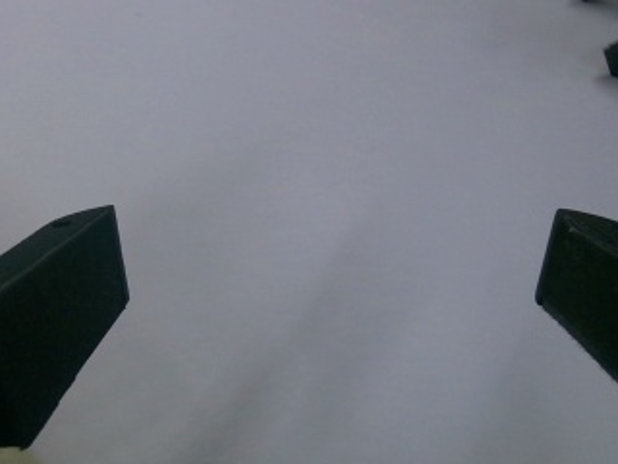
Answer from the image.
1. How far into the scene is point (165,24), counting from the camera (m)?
0.282 metres, roughly.
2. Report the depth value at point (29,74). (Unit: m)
It's 0.254 metres away.
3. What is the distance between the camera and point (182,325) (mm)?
175 millimetres from the camera.
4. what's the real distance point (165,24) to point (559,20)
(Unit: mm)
Best guess: 269 millimetres.
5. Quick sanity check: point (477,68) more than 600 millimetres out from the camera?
No.
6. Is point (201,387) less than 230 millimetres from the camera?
Yes.
